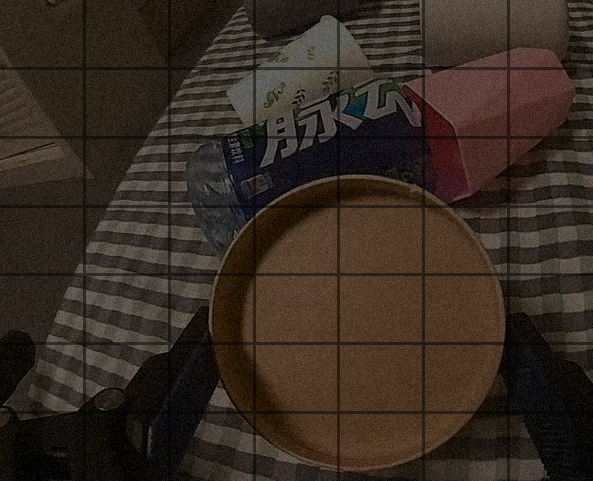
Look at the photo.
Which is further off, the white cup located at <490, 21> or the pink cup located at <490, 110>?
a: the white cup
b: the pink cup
a
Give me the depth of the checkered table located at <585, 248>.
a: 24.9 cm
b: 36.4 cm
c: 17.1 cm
c
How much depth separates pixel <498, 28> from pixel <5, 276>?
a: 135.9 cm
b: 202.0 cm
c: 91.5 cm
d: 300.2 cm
c
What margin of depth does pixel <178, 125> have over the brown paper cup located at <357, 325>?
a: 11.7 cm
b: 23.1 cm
b
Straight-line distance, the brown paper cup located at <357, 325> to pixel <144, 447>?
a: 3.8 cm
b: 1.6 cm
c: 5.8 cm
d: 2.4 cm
c
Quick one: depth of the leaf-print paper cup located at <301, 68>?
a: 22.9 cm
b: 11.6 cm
a
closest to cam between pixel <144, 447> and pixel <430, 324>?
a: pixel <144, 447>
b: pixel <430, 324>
a
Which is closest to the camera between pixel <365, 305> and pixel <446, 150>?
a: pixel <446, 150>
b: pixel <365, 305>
b
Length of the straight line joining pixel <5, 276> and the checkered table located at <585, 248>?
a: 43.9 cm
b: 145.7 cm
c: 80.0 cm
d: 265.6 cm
b
